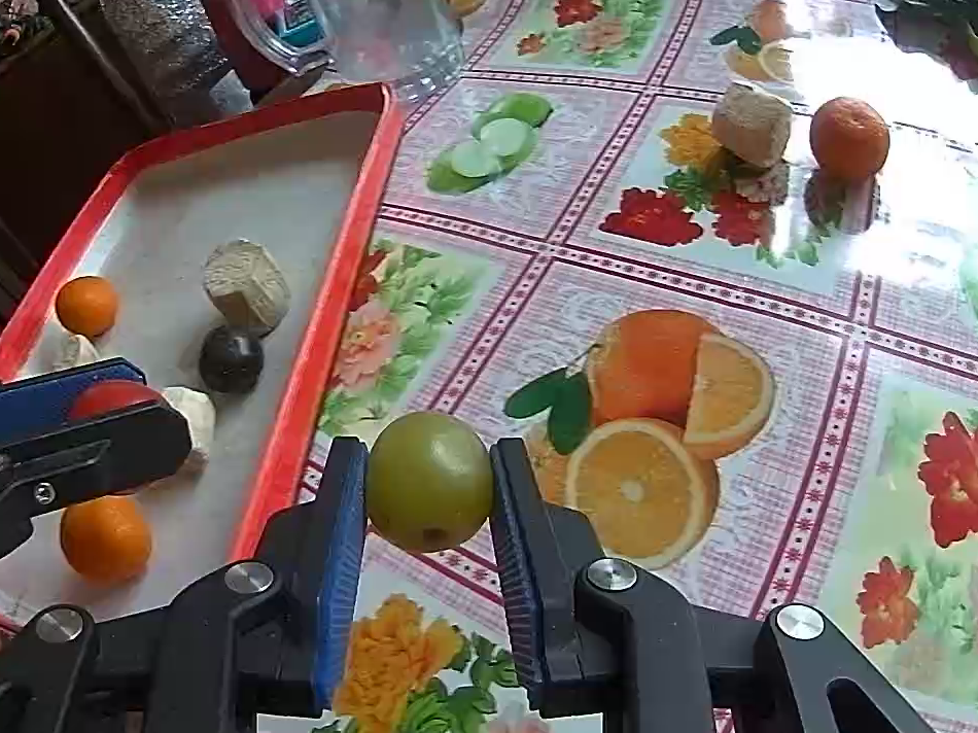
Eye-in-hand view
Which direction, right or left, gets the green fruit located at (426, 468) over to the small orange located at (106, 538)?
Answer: Left
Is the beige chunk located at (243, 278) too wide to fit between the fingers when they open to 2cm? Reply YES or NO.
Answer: YES
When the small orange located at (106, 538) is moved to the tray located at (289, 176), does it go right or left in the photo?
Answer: Right
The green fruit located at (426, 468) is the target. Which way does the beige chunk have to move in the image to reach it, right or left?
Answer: Right
